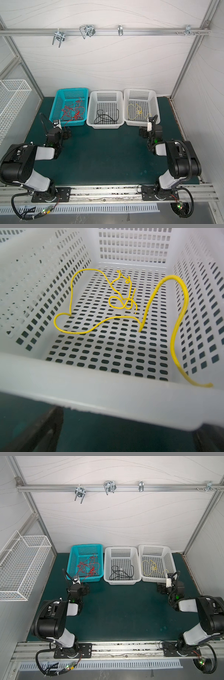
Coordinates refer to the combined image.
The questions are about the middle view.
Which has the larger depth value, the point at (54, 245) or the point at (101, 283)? the point at (101, 283)
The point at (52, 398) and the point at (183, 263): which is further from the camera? the point at (183, 263)
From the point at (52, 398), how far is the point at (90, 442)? roughly 10.7cm
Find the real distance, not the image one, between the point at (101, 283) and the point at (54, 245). roughly 10.2cm
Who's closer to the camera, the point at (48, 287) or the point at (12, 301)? the point at (12, 301)
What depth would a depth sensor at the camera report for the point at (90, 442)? roughly 13.6cm
